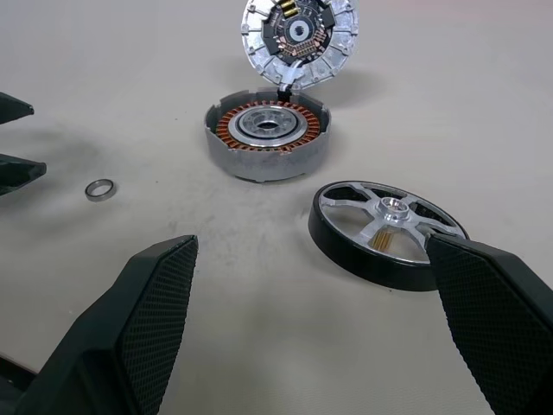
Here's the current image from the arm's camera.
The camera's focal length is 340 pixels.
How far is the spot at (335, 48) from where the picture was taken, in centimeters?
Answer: 24.8 cm from the camera.
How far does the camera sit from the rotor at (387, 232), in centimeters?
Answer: Somewhere near 17.3 cm.
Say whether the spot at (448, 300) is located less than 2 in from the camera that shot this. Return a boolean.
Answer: False
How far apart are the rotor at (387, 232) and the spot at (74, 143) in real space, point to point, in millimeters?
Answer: I'd say 243 mm.
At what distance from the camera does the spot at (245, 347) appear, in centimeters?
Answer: 14.7 cm or so.
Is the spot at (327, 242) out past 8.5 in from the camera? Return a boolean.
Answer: False
